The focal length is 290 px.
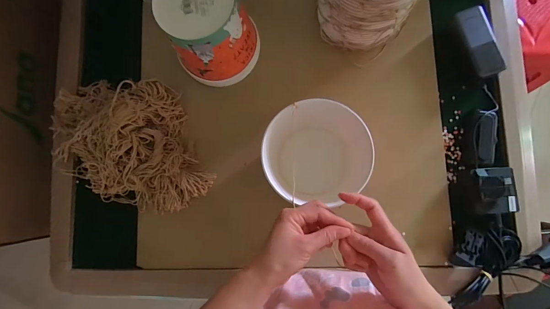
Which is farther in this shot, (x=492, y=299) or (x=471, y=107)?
(x=492, y=299)

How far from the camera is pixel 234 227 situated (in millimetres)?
606

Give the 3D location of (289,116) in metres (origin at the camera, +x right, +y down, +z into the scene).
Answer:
(0.023, -0.058, 0.434)

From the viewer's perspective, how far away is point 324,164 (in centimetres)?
52.5

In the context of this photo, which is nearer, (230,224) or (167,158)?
(167,158)

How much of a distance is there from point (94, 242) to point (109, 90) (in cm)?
31.7

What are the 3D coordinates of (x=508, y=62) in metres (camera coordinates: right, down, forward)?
(0.440, -0.174, 0.540)

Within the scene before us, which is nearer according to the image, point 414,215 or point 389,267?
point 389,267

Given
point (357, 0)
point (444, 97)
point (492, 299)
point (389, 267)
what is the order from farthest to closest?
1. point (492, 299)
2. point (444, 97)
3. point (357, 0)
4. point (389, 267)

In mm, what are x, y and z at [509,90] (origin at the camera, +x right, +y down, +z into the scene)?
(440, -121, 538)

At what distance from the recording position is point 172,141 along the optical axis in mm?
553

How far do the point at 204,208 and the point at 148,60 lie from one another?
0.335 meters

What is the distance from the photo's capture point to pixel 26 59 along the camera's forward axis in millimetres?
685

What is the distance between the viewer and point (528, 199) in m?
0.515

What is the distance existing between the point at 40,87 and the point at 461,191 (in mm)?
973

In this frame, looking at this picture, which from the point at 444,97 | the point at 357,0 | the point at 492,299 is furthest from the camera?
the point at 492,299

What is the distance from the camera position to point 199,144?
1.900 ft

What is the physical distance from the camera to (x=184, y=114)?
1.905ft

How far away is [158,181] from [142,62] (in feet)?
0.855

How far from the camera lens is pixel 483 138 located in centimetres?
52.3

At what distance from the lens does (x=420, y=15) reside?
22.32 inches

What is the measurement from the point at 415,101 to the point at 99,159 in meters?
0.604

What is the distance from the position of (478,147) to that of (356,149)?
0.228 metres
